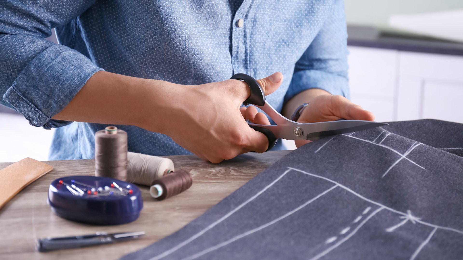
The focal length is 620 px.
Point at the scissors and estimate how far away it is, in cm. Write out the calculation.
Position in the image: (292, 126)
Edge pixels: (244, 103), (387, 124)
Size in the image = √((387 - 244)² + (124 - 103)²) = 145 px
Real size ≈ 20.7 cm
Depth = focal length · real size / size in the image = 620 · 20.7 / 145 = 88.5 cm
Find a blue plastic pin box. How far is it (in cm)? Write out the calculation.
Position in the image: (95, 200)
Edge pixels: (48, 195), (142, 204)
Size in the image = √((142 - 48)² + (204 - 195)²) = 94 px
Real size ≈ 10.7 cm
Depth = focal length · real size / size in the image = 620 · 10.7 / 94 = 70.6 cm
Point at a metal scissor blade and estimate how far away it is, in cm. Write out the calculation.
Position in the image: (320, 128)
Edge pixels: (250, 124), (386, 124)
Size in the image = 386 - 250 = 136 px
Real size ≈ 19.2 cm
Depth = focal length · real size / size in the image = 620 · 19.2 / 136 = 87.5 cm
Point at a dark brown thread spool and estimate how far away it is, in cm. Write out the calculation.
Position in the image: (111, 153)
Edge pixels: (110, 126), (113, 177)
Size in the image = √((113 - 110)² + (177 - 126)²) = 51 px
Real size ≈ 6.4 cm
Depth = focal length · real size / size in the image = 620 · 6.4 / 51 = 77.8 cm
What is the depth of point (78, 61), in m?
0.83
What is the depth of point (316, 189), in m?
0.75
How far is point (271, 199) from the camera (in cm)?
73.3
